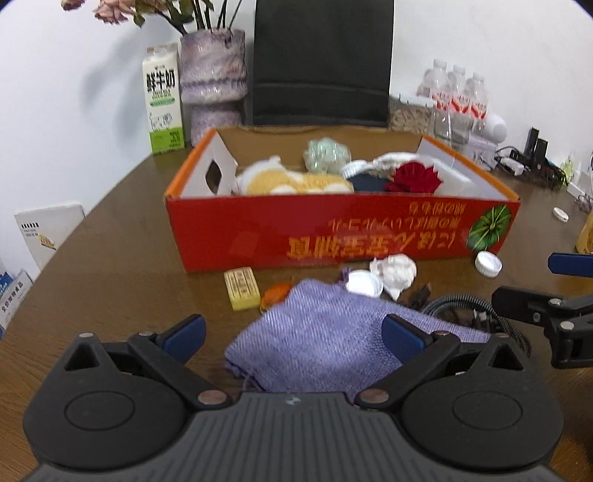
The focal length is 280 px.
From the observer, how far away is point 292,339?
6.36 inches

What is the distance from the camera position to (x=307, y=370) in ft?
0.472

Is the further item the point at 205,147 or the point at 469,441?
the point at 205,147

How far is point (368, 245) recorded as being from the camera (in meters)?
0.222

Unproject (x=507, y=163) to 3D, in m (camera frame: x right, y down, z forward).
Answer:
(0.548, -0.219, 0.530)

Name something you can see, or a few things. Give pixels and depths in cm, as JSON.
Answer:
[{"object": "small orange scrap", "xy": [276, 292], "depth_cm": 19.8}, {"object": "milk carton", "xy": [163, 98], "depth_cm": 45.1}, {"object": "wooden table", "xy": [111, 267], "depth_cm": 23.0}, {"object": "white bottle cap", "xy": [364, 284], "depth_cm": 20.6}, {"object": "purple woven cloth", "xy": [326, 337], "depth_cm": 15.9}, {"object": "crumpled white tissue", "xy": [397, 271], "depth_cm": 20.9}]

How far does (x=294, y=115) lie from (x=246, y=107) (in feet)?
0.388

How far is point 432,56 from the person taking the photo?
1.593 ft

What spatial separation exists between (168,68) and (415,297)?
1.851 feet

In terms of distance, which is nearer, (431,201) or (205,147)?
(431,201)

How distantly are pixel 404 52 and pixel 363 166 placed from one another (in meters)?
0.435

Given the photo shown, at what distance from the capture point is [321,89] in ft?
1.484

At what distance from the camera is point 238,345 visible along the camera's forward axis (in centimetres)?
16.0

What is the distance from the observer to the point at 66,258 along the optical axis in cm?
23.6

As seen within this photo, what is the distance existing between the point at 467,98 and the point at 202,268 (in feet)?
2.263

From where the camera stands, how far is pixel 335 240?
0.707 ft

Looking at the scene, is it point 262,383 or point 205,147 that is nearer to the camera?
point 262,383

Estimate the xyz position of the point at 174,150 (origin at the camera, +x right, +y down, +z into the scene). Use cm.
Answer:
(-25.2, -20.7, 52.2)
